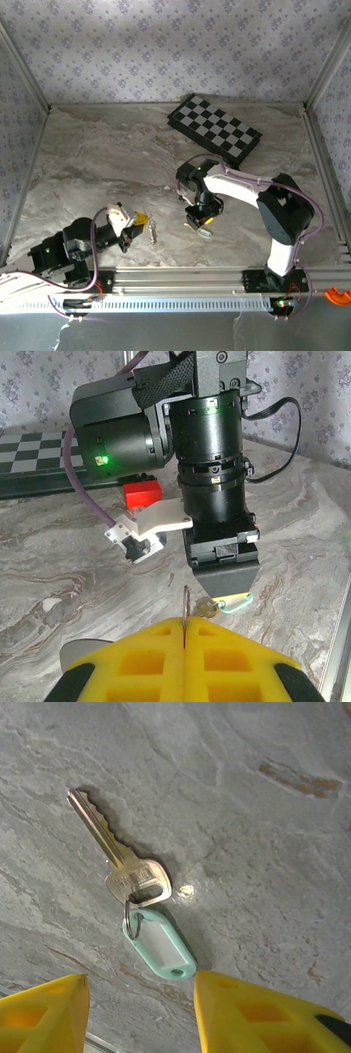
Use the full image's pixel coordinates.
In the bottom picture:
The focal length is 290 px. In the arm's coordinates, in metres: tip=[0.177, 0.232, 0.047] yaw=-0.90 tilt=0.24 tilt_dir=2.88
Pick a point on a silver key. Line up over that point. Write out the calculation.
Silver key: at (119, 859)
Spot straight below the gripper: (155, 920)
Error right in the picture: about -0.014 m
Error up in the picture: about 0.028 m
Picture right, in the arm's axes = (cos(yaw), sin(yaw)) = (cos(-0.90), sin(-0.90)) = (0.622, -0.783)
Picture up, in the arm's axes = (-sin(yaw), cos(yaw)) = (0.783, 0.622)
Move = error right * picture right + error up * picture up = -0.014 * (0.622, -0.783) + 0.028 * (0.783, 0.622) = (0.013, 0.028) m
Target = tip + move = (0.177, 0.232) + (0.013, 0.028) = (0.190, 0.260) m
Distance to move = sqrt(0.013^2 + 0.028^2) = 0.031 m
Lined up before the move (within 0.02 m)? 0.031 >= 0.02, so no
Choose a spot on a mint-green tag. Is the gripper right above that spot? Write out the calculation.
Mint-green tag: at (159, 943)
Spot straight below the gripper: (155, 920)
Error right in the picture: about 0.002 m
Error up in the picture: about -0.015 m
Picture right, in the arm's axes = (cos(yaw), sin(yaw)) = (cos(-0.90), sin(-0.90)) = (0.622, -0.783)
Picture up, in the arm's axes = (-sin(yaw), cos(yaw)) = (0.783, 0.622)
Move = error right * picture right + error up * picture up = 0.002 * (0.622, -0.783) + (-0.015) * (0.783, 0.622) = (-0.011, -0.011) m
Target = tip + move = (0.177, 0.232) + (-0.011, -0.011) = (0.166, 0.221) m
Distance to move = sqrt((-0.011)^2 + (-0.011)^2) = 0.016 m
Lined up (within 0.02 m)? 0.016 < 0.02, so yes
